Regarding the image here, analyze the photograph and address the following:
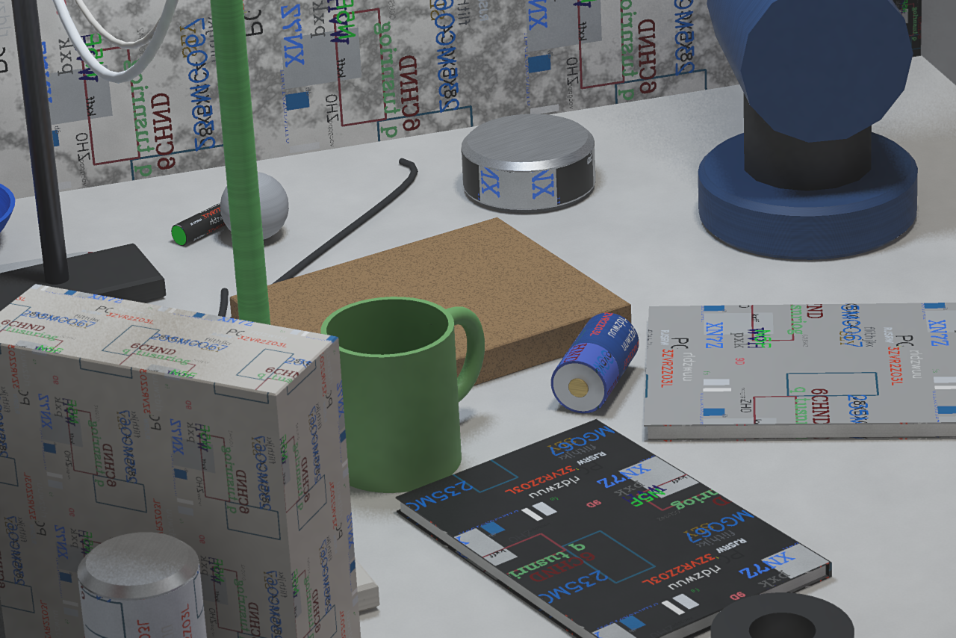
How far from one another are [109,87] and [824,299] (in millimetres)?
574

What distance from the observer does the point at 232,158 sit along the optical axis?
1.499 m

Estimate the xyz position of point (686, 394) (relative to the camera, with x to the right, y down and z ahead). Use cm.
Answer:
(11.5, 4.2, 175.6)

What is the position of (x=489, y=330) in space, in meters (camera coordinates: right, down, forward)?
(0.007, 0.007, 1.814)

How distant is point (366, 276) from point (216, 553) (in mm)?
474

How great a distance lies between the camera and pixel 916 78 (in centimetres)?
216.9

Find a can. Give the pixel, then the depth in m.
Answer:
[528,163], 1.988 m

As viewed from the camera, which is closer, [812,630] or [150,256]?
[812,630]

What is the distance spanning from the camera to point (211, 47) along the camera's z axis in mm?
2196

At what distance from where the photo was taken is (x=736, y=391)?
1757 millimetres

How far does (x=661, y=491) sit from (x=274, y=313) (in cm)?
29.7

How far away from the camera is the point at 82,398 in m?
1.426

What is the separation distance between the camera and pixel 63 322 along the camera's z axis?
1449 millimetres

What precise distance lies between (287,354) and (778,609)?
0.291m

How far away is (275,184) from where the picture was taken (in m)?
1.972

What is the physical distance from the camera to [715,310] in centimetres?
184.6

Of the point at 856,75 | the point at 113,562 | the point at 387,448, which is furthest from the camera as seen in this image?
the point at 856,75

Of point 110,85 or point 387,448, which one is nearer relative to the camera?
point 387,448
